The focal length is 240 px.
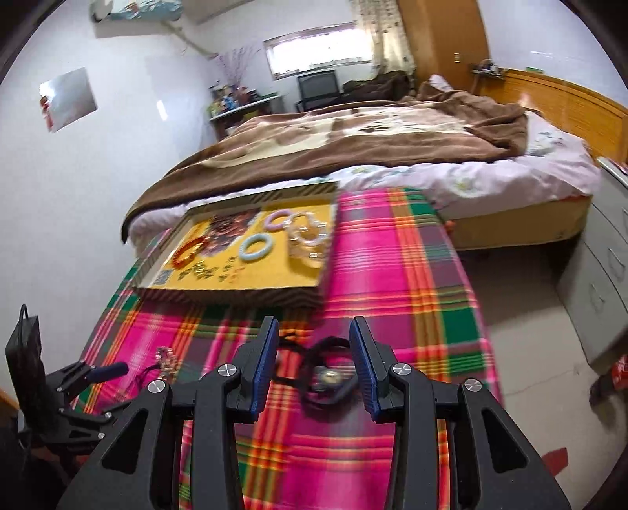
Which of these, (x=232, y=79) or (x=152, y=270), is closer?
(x=152, y=270)

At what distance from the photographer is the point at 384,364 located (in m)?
0.083

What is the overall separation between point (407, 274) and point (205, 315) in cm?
24.4

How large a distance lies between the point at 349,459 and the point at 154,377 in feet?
0.752

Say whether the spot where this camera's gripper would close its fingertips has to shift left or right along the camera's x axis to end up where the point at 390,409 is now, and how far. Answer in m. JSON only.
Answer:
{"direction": "right", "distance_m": 0.024}

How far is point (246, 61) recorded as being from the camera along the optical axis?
6.370 feet

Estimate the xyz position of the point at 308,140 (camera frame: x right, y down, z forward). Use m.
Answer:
(-0.015, -0.513, 0.915)

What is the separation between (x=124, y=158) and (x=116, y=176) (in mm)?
151

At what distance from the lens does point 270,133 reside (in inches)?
43.18

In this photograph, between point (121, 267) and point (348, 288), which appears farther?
point (121, 267)

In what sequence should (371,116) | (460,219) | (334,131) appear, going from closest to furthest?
(460,219), (334,131), (371,116)

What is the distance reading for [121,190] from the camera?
1.185m

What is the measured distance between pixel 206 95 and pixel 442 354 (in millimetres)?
2925

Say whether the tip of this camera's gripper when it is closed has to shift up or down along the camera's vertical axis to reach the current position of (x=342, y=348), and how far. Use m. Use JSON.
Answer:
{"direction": "down", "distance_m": 0.040}

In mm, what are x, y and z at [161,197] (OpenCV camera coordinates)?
(-540, -236, 721)

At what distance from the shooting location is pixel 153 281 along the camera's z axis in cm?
35.7

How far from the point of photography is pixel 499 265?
770mm

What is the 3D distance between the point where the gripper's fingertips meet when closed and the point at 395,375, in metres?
0.061

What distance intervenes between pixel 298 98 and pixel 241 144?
5.732ft

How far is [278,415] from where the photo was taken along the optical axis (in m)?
0.171

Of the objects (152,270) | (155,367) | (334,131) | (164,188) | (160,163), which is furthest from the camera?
(160,163)

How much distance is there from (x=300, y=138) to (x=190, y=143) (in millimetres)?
1520

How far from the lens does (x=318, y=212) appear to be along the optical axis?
15.04 inches

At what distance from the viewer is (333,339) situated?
200 millimetres

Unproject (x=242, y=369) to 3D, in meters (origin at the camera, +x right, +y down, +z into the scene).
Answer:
(-0.026, 0.039, 0.081)

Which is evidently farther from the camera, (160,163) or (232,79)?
(232,79)

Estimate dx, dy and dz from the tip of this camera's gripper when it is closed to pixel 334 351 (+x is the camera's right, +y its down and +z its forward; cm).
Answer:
(2.0, 4.3, 7.7)
